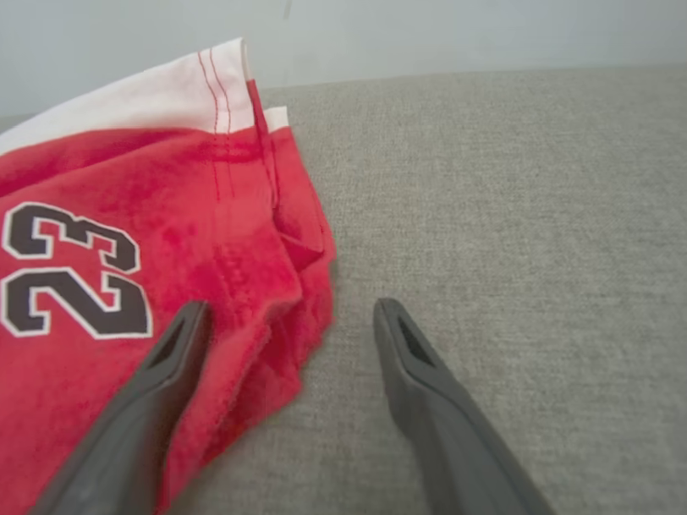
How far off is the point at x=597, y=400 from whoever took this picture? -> 89mm
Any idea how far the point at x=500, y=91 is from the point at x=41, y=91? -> 426mm
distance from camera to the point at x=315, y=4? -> 325mm
